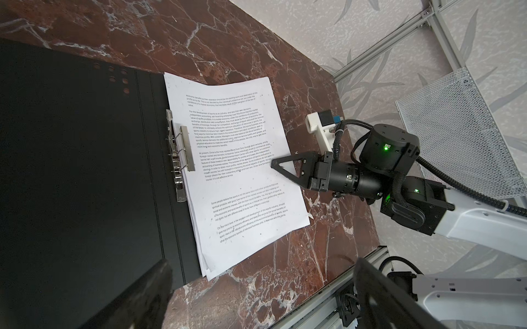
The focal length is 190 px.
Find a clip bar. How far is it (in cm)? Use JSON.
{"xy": [187, 148], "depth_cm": 27.9}
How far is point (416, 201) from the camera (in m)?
0.285
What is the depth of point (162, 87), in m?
0.307
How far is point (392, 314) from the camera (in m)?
0.067
